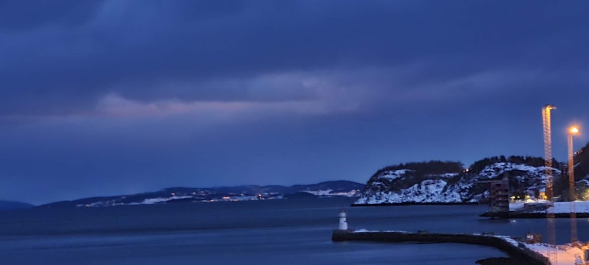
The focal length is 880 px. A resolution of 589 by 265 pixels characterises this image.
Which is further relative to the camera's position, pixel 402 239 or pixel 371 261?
pixel 402 239

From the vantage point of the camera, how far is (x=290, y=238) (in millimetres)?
75802

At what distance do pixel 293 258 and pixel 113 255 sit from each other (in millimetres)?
16064

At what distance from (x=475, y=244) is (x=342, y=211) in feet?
46.8

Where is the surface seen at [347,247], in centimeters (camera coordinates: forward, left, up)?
(5802, -348, -757)

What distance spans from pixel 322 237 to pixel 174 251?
14653 millimetres

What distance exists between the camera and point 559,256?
35.0m

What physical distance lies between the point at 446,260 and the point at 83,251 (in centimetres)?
3349

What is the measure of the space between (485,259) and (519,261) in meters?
2.67

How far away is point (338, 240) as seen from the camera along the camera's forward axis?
63733 mm

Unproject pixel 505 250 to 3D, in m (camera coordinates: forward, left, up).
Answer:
(48.29, -11.48, -6.42)

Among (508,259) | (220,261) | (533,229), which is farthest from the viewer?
(533,229)

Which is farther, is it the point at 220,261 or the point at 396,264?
the point at 220,261

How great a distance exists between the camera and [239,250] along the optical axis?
62728 millimetres

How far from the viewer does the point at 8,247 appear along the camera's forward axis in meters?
79.3

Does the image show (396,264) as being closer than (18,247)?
Yes

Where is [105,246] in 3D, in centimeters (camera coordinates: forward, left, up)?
(7397, 1590, -961)

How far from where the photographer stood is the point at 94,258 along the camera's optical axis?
2355 inches

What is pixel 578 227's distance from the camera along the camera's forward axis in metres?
73.3

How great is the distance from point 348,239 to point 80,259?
18741 mm

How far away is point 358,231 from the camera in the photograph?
2530 inches

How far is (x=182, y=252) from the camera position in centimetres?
6245

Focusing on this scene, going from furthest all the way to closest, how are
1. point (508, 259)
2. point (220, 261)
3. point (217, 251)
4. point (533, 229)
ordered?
point (533, 229), point (217, 251), point (220, 261), point (508, 259)
